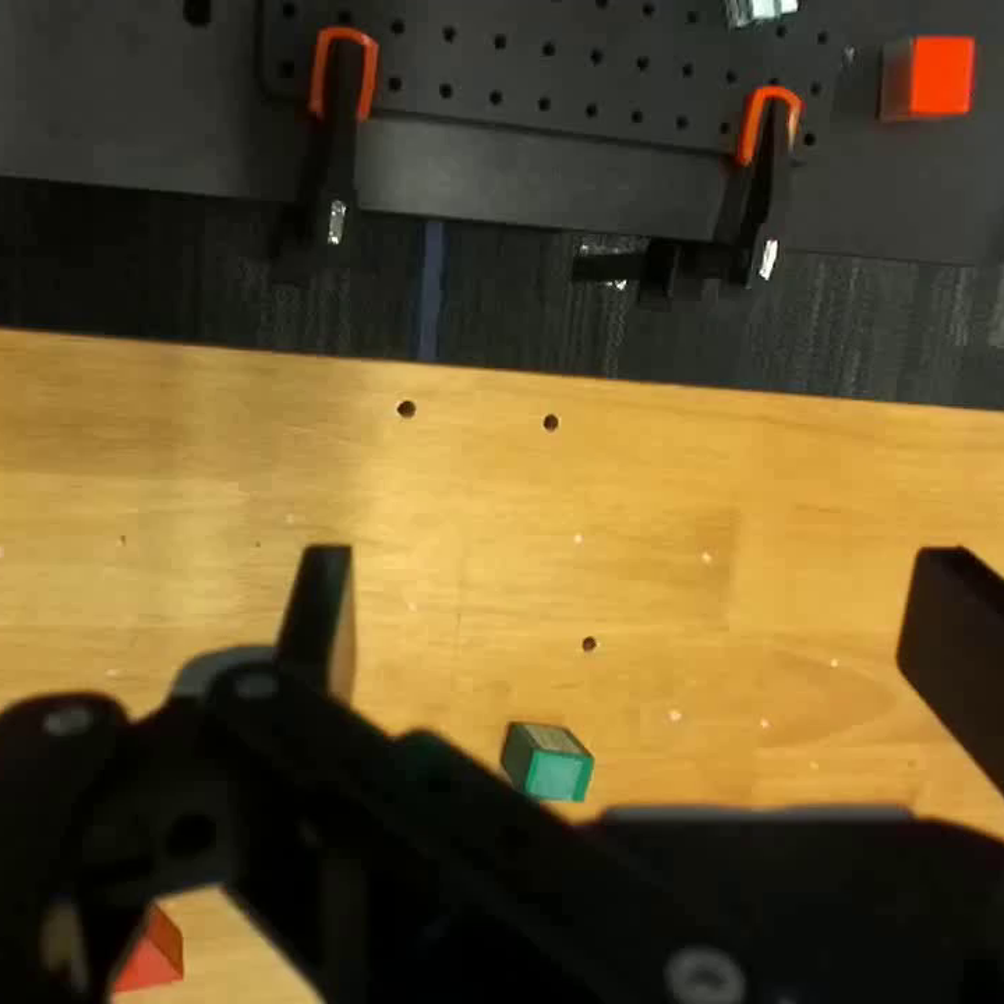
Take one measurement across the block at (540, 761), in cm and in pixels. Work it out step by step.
Physical span ≈ 5.3 cm
Endpoints: (501, 757), (592, 767)
Apparent span = √((592 - 501)² + (767 - 757)²) = 92 px
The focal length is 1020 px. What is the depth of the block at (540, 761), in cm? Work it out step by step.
Distance = focal length × physical span / apparent span = 1020 × 5.3 / 92 = 58.8 cm
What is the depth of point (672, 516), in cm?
59.2
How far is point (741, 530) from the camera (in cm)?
60.5
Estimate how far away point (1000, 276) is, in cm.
154.9
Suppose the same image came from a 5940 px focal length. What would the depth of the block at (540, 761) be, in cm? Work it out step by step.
Distance = focal length × physical span / apparent span = 5940 × 5.3 / 92 = 342.2 cm
